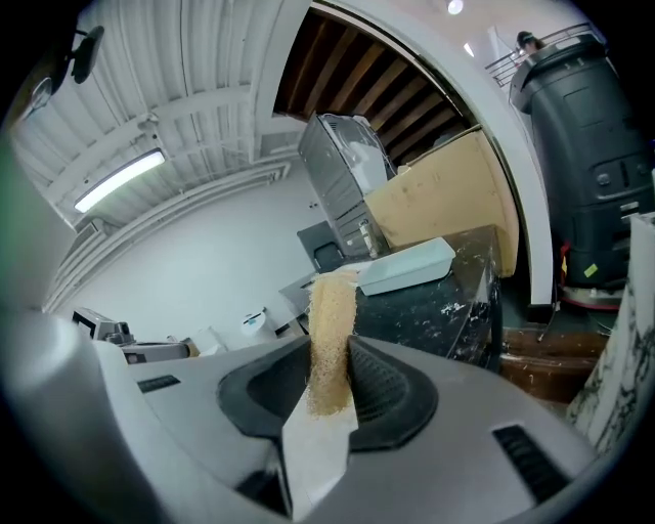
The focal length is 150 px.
Compare the depth of pixel [347, 200] and the sponge located at [332, 307]. Which is farther?
=> Pixel [347, 200].
Which one is farther, camera-wise: pixel [295, 187] or pixel [194, 339]?
=> Pixel [295, 187].
Estimate the distance between the camera and pixel [221, 208]. Give it in feet.
=> 7.5 feet.
what depth is pixel [276, 235] at
Give it in feet.
=> 8.7 feet.
please estimate depth for pixel [218, 251]
Give it in feet.
=> 7.2 feet.
